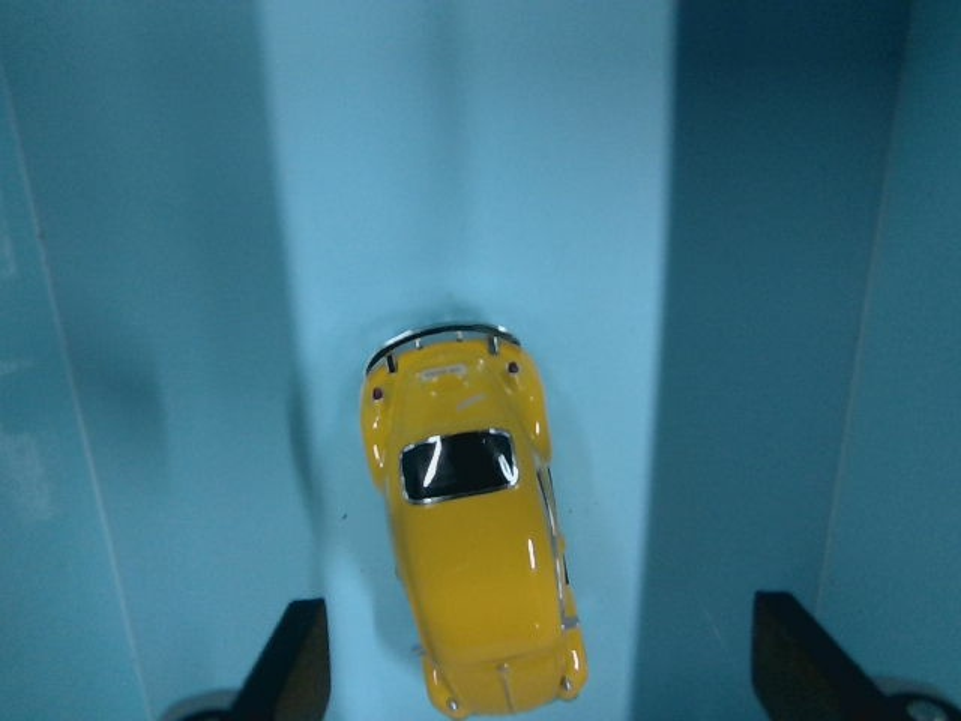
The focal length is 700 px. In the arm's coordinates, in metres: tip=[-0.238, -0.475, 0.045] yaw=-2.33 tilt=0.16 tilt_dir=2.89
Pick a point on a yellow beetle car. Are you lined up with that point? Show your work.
Yellow beetle car: at (452, 401)
Spot straight below the gripper: (530, 593)
Error right in the picture ≈ -0.017 m
Error up in the picture ≈ 0.044 m
Picture right, in the arm's axes = (cos(yaw), sin(yaw)) = (cos(-2.33), sin(-2.33)) = (-0.688, -0.725)
Picture up, in the arm's axes = (-sin(yaw), cos(yaw)) = (0.725, -0.688)
Move = error right * picture right + error up * picture up = -0.017 * (-0.688, -0.725) + 0.044 * (0.725, -0.688) = (0.044, -0.018) m
Goal = tip + move = (-0.238, -0.475) + (0.044, -0.018) = (-0.194, -0.493) m
Length of the move = sqrt(0.044^2 + (-0.018)^2) = 0.048 m
Lined up (within 0.02 m)? 0.048 >= 0.02, so no
